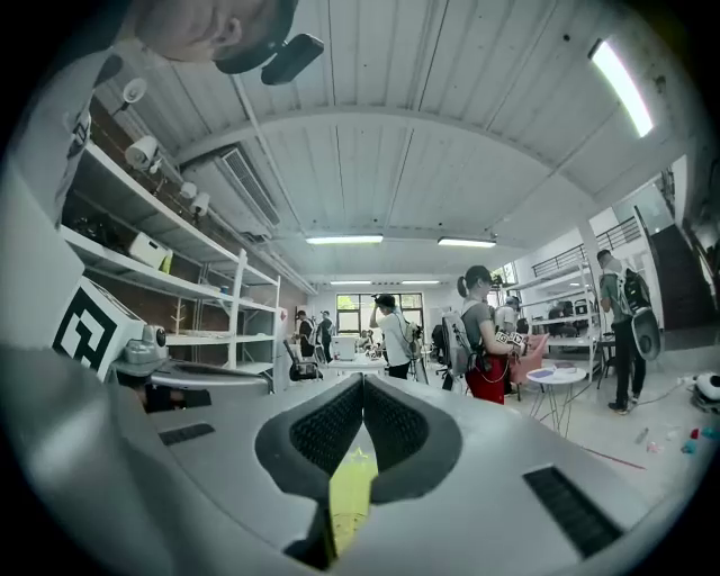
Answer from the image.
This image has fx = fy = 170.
Does the camera see the spot at pixel (269, 146) at a greater distance than the spot at pixel (263, 368)?
No
Give the depth of the spot at pixel (416, 266) relative to the camera. Measure in feet.
15.2
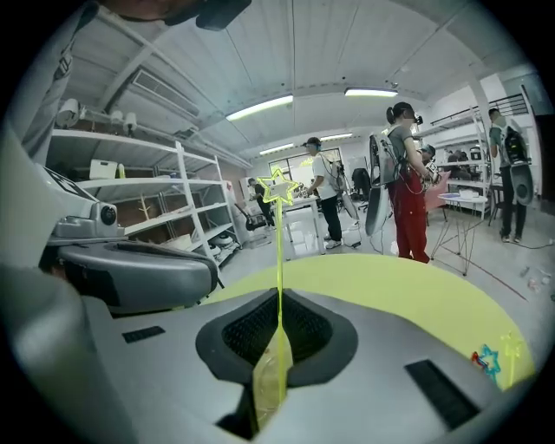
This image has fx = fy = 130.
Does the camera see the spot at pixel (257, 143) at a greater distance than the spot at pixel (201, 251)?
Yes
Give the depth of the spot at pixel (224, 155) relative to the camera. Measure in feet.
11.9
